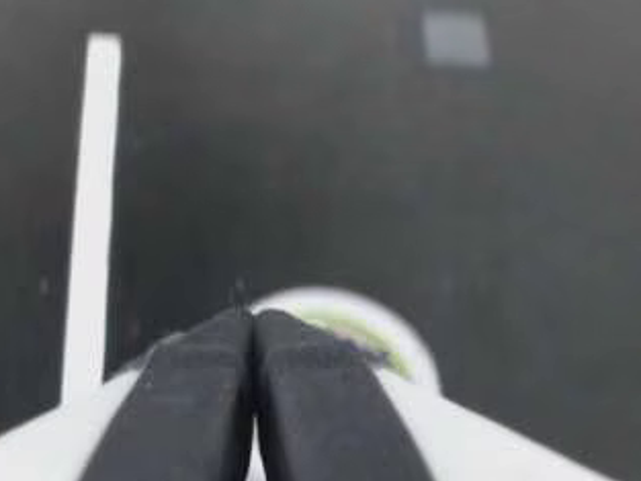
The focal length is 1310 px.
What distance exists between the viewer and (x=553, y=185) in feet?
1.200

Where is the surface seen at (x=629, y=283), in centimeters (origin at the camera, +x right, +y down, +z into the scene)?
(8.2, 1.2, 35.0)

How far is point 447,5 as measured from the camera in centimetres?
39.9

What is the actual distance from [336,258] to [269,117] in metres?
0.049

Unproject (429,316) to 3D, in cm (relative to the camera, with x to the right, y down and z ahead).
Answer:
(2.8, 1.9, 33.5)

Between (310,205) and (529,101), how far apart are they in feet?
0.255

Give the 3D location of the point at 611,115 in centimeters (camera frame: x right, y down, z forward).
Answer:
(8.4, -3.6, 38.4)

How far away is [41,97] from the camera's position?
0.356m

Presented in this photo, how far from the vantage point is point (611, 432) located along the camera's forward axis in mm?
324

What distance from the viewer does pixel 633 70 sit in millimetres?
395

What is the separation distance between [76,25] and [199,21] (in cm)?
3.5

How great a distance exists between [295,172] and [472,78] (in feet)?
0.213

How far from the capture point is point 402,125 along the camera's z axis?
14.57 inches

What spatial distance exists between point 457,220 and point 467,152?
2.4 centimetres

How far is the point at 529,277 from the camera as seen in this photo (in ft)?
1.138

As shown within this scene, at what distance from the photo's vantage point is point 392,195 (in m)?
0.355

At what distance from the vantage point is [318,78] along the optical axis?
1.230 feet

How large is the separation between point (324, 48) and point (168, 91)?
4.9 centimetres
